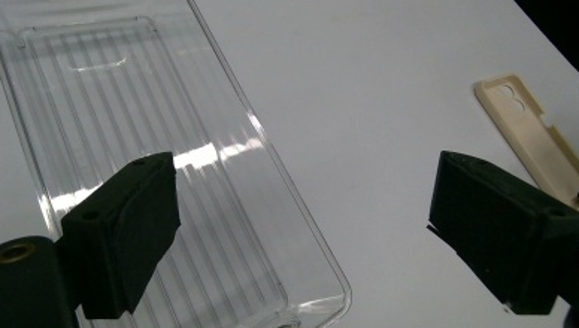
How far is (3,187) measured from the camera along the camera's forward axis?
0.176m

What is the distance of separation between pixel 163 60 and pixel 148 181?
201 millimetres

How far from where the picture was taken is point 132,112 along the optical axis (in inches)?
8.73

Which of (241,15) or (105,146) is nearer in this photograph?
(105,146)

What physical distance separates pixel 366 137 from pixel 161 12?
0.670 feet

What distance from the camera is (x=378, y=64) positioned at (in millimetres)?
338

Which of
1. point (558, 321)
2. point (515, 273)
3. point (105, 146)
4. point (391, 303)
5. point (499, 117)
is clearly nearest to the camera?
point (515, 273)

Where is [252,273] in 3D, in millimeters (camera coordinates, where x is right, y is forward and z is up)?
(-23, 205, -70)

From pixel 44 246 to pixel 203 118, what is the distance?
0.185 metres

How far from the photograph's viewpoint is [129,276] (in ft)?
0.226

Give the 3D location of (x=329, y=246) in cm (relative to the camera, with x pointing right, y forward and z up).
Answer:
(2.8, 23.2, -6.0)

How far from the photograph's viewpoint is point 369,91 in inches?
12.44

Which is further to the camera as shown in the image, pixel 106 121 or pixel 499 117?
pixel 499 117

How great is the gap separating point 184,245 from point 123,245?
13.9 cm

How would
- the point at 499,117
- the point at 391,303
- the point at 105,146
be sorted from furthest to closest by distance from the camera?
the point at 499,117 > the point at 391,303 > the point at 105,146

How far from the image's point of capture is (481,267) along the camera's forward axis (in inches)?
3.20

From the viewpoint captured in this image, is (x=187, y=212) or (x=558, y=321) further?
(x=558, y=321)

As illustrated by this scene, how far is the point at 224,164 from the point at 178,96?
0.064m

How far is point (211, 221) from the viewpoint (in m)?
0.210

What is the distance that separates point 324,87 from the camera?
0.298 m

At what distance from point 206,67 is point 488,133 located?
0.990 feet

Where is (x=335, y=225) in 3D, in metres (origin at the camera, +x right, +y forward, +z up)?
(0.034, 0.241, -0.046)

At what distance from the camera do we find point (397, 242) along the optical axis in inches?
10.01
